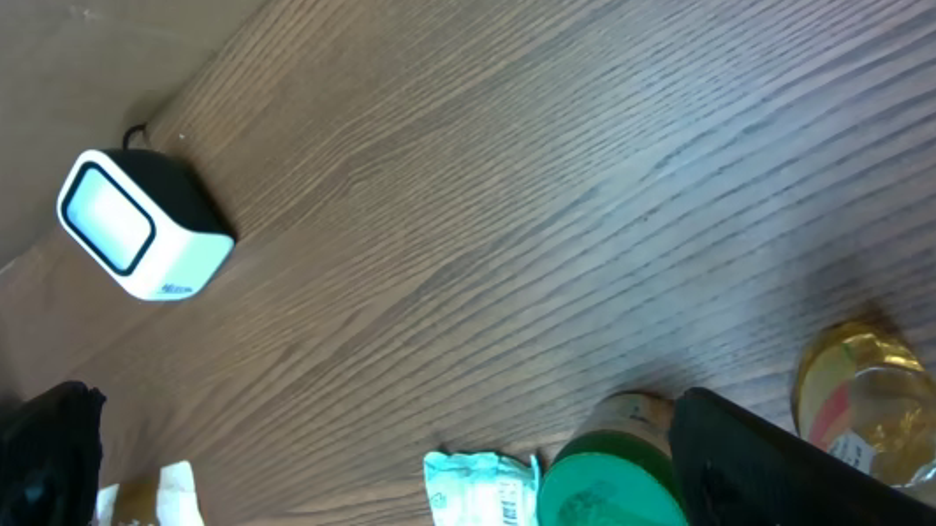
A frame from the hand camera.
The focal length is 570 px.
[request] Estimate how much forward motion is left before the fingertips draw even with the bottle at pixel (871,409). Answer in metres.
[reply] Something like 0.083 m.
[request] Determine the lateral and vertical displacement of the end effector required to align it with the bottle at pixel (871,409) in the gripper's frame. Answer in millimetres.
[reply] To line the gripper up with the bottle at pixel (871,409) in its own frame, it should move 168 mm right and 78 mm down.
